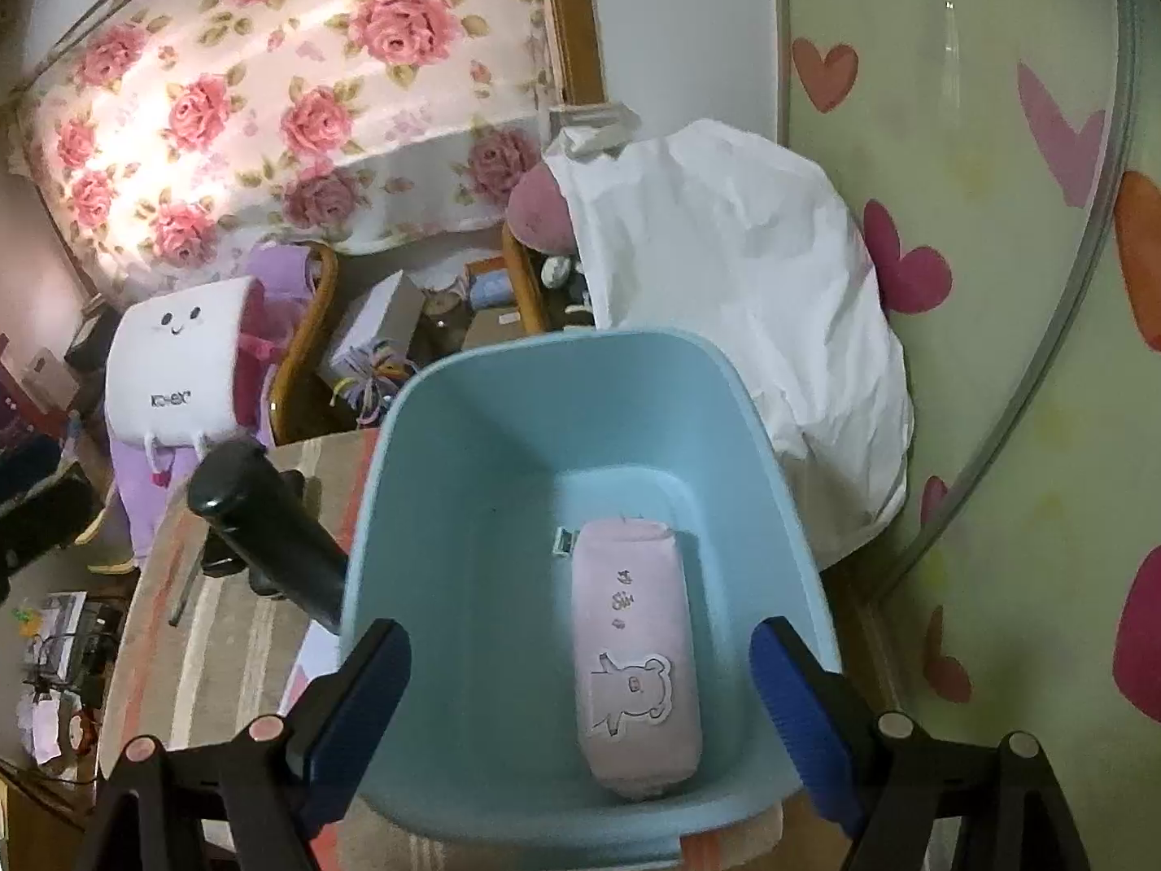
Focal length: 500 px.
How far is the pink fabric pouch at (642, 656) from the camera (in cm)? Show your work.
Real span ≈ 8.4 cm
Opposite edges: (574, 662), (692, 653)
Span in pixels = √((692 − 574)² + (662 − 653)²) = 118 px
Distance = focal length × real span / span in pixels = 500 × 8.4 / 118 = 35.6 cm
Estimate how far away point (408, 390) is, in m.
0.357
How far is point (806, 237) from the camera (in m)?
0.640
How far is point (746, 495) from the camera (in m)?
0.318
